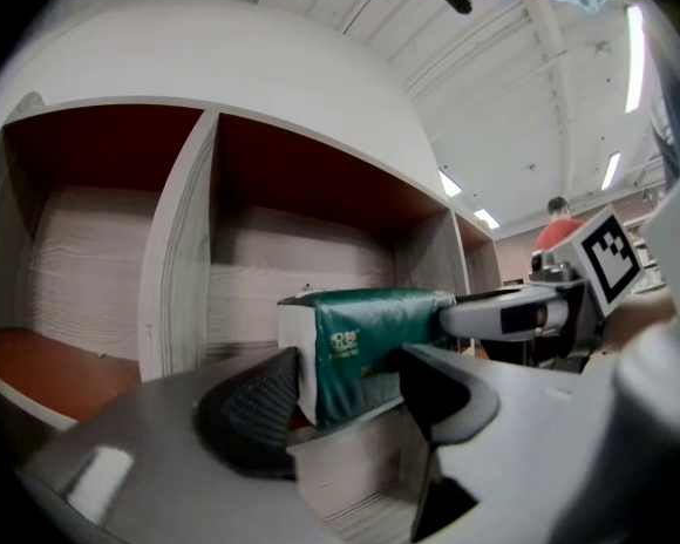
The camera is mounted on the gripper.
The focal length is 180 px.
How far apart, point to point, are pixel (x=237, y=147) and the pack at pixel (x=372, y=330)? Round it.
Just about 18 centimetres.

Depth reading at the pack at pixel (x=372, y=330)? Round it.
It's 9 centimetres away.

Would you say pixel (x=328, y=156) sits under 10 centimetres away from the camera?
no

